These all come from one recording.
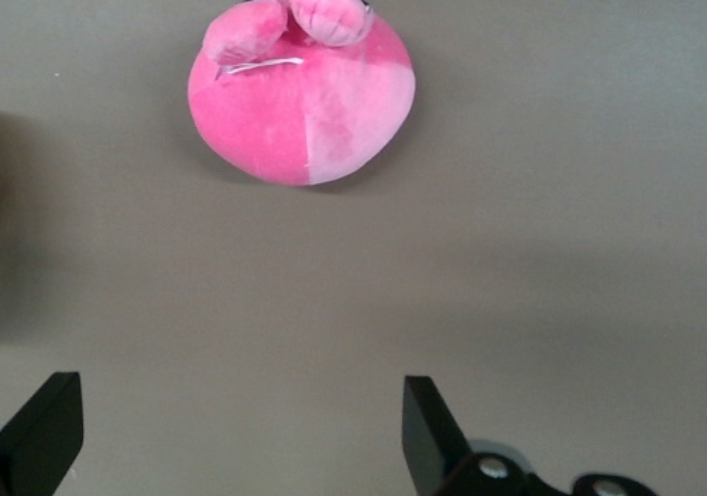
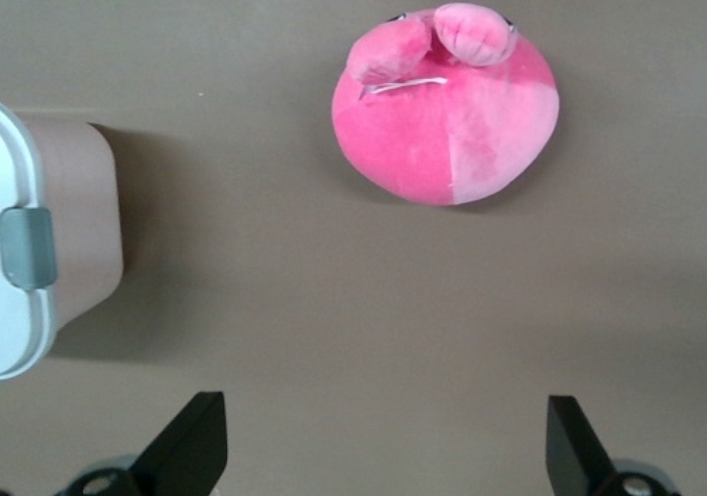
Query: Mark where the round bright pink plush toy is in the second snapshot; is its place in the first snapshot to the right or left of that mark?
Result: left
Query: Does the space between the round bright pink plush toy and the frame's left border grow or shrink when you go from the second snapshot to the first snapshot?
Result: shrink
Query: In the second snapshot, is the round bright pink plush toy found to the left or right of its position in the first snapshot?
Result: right
